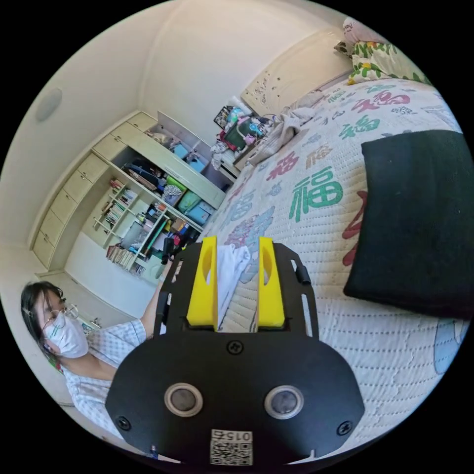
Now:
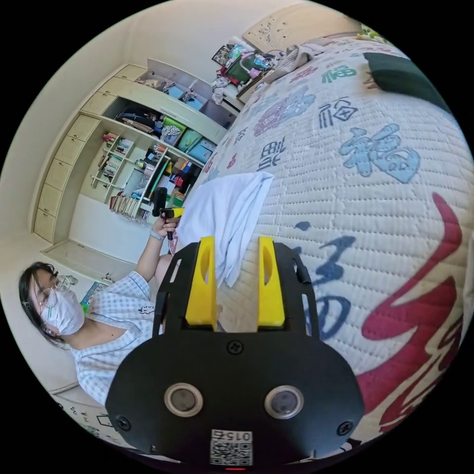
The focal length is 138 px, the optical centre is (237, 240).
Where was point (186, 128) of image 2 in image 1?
[186, 190]
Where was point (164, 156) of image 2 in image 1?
[163, 215]
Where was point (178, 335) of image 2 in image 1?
on the gripper
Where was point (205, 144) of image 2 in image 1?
[203, 206]
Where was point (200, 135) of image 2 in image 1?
[199, 197]
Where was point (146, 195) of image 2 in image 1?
[142, 251]
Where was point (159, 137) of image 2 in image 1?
[161, 195]
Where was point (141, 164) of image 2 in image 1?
[142, 218]
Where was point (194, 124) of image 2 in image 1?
[194, 186]
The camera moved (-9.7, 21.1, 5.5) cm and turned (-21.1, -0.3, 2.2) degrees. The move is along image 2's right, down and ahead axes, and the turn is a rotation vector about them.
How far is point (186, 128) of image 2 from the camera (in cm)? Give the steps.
Match in image 1: (186, 190)
Lens distortion: too large to triangulate
Depth ~ 173.0 cm
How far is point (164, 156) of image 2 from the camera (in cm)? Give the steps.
Match in image 1: (163, 215)
Lens distortion: too large to triangulate
Depth ~ 174.1 cm
